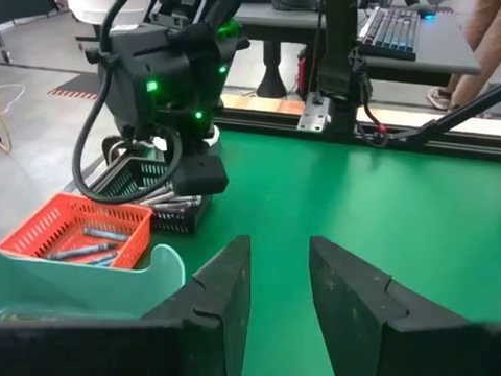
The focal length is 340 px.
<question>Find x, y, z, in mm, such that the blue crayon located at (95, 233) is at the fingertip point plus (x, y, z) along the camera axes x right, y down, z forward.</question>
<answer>(-228, 40, 363)</answer>
